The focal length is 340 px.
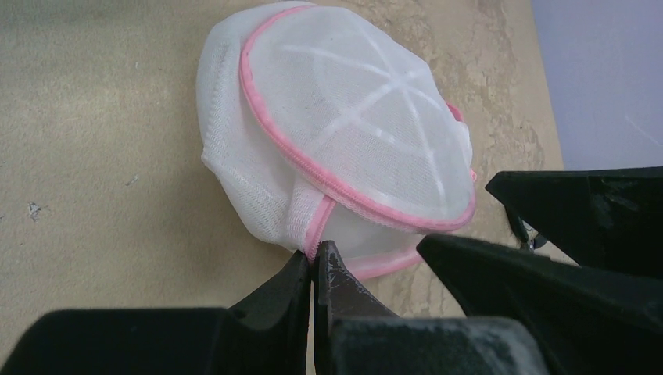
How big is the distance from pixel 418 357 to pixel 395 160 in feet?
0.386

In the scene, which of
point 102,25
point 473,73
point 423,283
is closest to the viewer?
point 102,25

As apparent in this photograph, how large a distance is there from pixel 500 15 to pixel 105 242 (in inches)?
20.01

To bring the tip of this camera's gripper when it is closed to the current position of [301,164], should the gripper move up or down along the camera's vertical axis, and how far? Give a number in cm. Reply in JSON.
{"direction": "up", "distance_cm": 3.5}

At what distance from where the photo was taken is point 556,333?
0.325 feet

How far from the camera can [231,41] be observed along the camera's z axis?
155 millimetres

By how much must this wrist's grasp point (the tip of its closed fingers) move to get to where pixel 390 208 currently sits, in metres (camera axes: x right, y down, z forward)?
(0.030, -0.018, -0.012)

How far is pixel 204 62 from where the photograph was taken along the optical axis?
0.154 m

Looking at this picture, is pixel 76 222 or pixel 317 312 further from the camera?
pixel 76 222

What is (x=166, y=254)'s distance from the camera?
0.166 m

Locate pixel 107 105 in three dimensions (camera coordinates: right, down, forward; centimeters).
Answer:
(-10.8, -4.0, 15.7)

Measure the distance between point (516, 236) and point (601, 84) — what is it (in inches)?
11.62

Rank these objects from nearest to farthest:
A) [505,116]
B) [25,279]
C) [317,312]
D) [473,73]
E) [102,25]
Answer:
[317,312] → [25,279] → [102,25] → [473,73] → [505,116]

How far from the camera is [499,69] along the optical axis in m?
0.424

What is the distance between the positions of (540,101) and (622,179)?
0.422 meters

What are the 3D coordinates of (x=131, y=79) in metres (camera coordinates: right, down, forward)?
(-0.101, -0.055, 0.165)

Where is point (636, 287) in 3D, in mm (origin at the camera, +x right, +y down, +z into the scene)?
(78, 25, 86)

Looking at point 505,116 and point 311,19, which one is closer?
point 311,19

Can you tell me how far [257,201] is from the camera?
129mm

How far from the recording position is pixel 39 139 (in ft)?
0.461

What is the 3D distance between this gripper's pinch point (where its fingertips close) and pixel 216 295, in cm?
7.1

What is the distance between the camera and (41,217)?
0.453 feet

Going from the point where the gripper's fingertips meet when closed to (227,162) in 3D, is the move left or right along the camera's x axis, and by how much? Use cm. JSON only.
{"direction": "left", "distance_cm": 3.5}

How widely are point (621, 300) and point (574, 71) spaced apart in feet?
1.852

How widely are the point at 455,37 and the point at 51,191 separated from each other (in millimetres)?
375

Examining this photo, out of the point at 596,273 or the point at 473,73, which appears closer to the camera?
the point at 596,273

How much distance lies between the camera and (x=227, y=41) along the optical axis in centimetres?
15.5
